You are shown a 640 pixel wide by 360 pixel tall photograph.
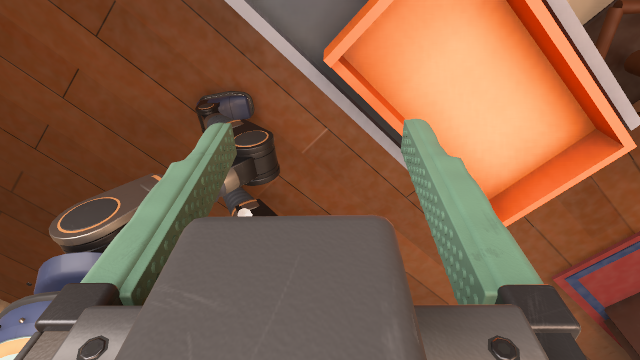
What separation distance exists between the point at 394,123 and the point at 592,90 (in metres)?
0.104

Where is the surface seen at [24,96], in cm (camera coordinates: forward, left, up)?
(121.9, 104.1, 29.4)

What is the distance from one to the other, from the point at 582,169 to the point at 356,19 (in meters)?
0.165

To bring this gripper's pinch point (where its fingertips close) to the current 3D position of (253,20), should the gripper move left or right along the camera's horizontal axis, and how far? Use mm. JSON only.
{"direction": "left", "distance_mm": 35}

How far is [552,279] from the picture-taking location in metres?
1.657

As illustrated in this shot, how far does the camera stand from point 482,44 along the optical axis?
0.197 meters

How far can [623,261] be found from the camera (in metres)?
1.553

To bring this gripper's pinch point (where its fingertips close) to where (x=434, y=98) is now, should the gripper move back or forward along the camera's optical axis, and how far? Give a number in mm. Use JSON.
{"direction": "forward", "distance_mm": 47}

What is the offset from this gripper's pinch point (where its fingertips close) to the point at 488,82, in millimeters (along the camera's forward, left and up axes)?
(41, -102, 38)

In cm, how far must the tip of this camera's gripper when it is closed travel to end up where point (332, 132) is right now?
111.2

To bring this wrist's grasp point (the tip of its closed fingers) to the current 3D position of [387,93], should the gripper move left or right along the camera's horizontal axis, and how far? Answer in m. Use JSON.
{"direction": "right", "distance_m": 0.043}

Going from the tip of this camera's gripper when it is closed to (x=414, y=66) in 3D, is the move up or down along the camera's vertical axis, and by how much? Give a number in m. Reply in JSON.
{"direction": "up", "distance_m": 0.046}

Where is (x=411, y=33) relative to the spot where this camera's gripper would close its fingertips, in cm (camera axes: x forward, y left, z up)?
(2.7, -5.2, 6.1)

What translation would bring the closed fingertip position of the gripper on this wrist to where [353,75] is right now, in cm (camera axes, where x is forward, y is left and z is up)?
(1.8, -1.9, 3.5)

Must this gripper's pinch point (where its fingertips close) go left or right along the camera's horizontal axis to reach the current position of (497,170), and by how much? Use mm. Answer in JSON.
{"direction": "right", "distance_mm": 125}

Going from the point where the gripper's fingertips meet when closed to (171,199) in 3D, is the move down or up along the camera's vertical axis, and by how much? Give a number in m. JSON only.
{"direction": "down", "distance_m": 0.027}

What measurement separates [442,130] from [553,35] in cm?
7.6

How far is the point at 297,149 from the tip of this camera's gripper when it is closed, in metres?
1.148

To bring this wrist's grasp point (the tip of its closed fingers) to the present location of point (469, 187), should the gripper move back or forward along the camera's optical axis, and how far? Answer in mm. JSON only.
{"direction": "back", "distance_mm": 56}

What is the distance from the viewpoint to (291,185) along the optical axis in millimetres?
1398
